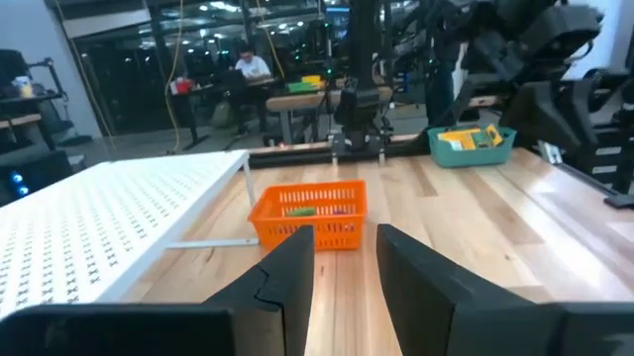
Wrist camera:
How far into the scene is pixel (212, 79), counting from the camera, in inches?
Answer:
Approximately 149.1 in.
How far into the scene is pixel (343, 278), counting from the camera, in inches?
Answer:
Approximately 14.8 in.
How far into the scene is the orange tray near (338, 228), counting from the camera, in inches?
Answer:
Approximately 16.1 in.
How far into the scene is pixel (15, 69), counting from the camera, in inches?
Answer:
Approximately 138.6 in.
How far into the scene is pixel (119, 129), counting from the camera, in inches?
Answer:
Approximately 155.4 in.
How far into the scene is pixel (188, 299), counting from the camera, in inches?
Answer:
Approximately 14.7 in.
